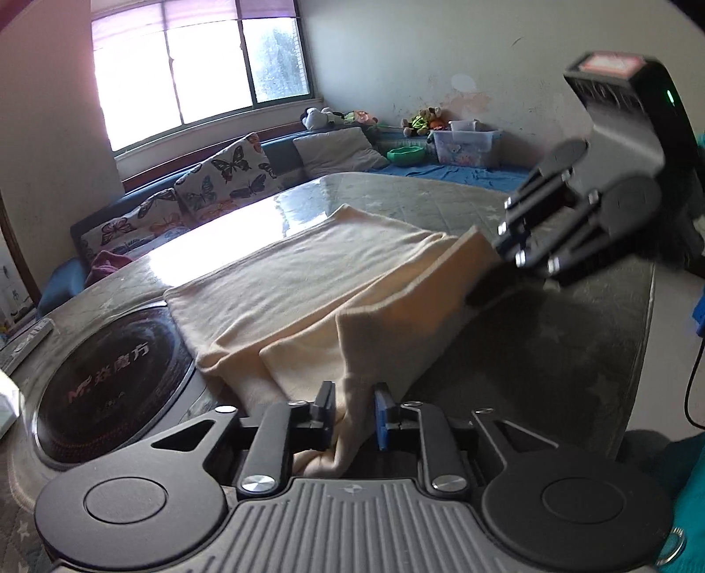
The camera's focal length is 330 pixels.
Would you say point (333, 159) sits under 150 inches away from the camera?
Yes

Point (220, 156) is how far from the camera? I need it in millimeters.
1679 millimeters

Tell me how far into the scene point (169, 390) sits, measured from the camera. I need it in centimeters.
23 centimeters

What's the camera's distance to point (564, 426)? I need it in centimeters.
15 centimeters

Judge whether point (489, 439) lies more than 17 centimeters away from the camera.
No

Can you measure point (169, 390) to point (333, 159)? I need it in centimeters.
222 centimeters

